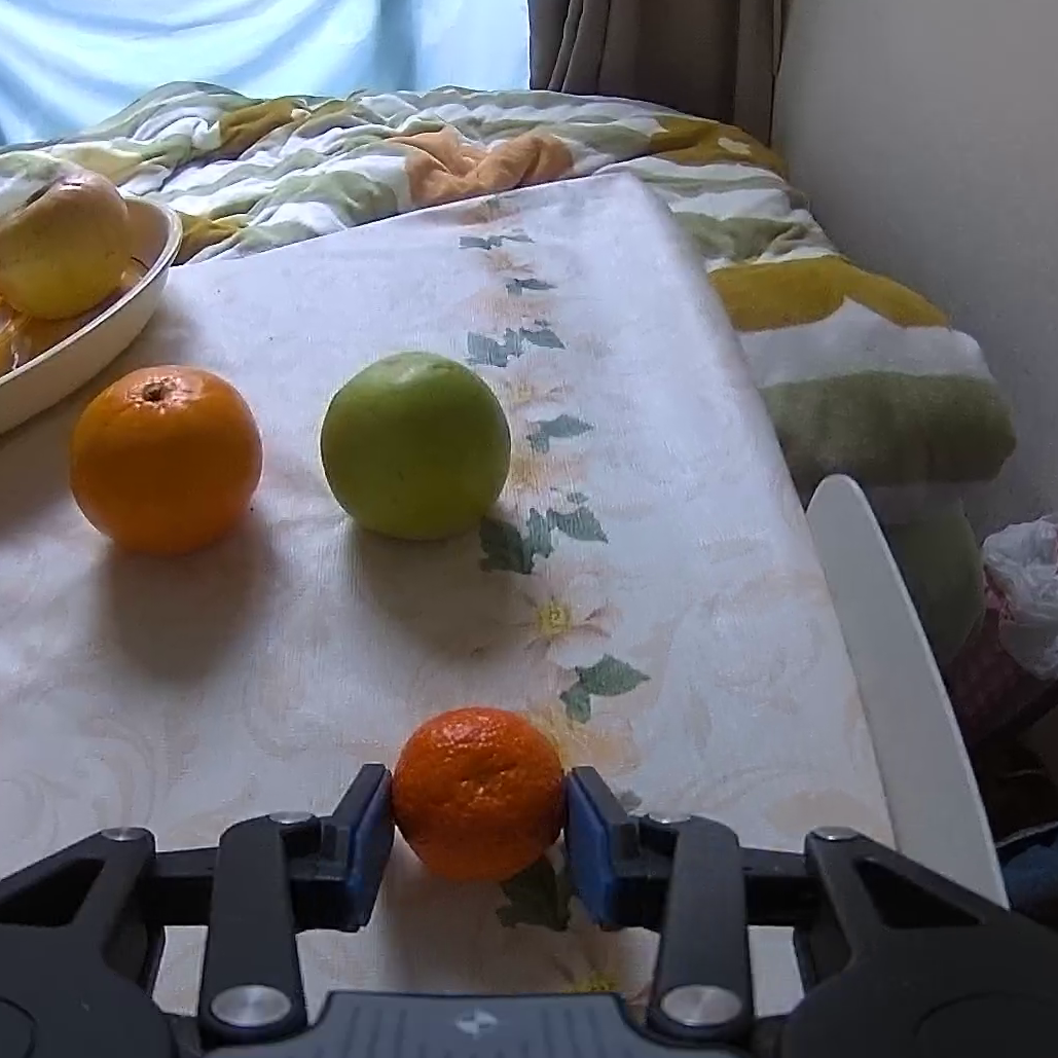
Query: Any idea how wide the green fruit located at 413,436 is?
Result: Roughly 0.051 meters.
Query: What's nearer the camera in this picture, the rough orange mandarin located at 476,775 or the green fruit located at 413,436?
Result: The rough orange mandarin sits closer.
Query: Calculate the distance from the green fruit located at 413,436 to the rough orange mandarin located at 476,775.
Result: Straight line: 0.098 meters.
